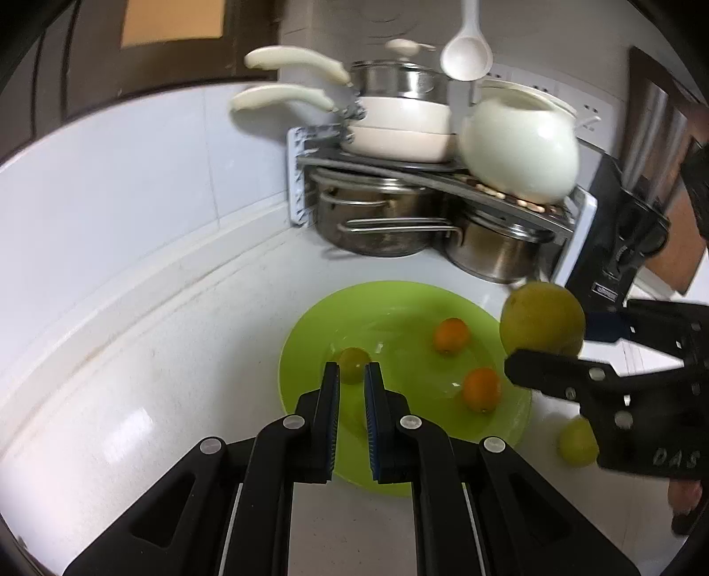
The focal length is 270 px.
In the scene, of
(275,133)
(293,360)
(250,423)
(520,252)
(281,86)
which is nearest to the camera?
(250,423)

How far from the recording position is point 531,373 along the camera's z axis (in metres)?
0.099

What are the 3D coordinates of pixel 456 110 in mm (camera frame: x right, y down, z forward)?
(182, -327, 361)

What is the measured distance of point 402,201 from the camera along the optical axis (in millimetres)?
322

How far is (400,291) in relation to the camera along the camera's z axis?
297 mm

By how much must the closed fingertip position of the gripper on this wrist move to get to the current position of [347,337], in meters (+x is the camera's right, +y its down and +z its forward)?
(-0.003, 0.000, 0.126)

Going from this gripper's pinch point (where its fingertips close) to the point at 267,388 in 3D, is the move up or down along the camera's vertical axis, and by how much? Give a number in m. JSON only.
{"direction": "down", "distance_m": 0.040}

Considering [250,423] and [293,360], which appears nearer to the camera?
[250,423]

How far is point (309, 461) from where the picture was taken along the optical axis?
68 mm

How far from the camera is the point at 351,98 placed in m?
0.298

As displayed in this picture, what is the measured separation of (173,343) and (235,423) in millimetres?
123

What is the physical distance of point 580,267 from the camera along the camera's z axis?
10.00 inches

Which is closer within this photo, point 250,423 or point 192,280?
point 250,423

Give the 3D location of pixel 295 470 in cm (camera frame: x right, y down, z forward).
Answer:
(-1.6, 4.9, 6.7)

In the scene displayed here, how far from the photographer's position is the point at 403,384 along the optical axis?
0.724 ft

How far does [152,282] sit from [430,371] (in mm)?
323

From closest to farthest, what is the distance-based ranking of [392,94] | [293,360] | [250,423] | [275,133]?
[250,423] → [293,360] → [392,94] → [275,133]

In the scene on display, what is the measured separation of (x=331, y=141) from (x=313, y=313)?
29.2cm

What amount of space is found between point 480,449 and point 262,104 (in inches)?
14.73

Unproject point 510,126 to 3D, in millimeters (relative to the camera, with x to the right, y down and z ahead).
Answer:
(160, -176, 198)

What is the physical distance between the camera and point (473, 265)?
351mm

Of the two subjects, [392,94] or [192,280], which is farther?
[192,280]

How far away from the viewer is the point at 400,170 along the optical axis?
0.973ft

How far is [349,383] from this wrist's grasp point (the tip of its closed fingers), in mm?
89

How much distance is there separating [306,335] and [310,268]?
13.8 cm

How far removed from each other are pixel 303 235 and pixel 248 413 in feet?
0.990

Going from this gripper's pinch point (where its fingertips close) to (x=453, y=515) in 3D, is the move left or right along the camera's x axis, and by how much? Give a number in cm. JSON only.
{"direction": "right", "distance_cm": 2.3}
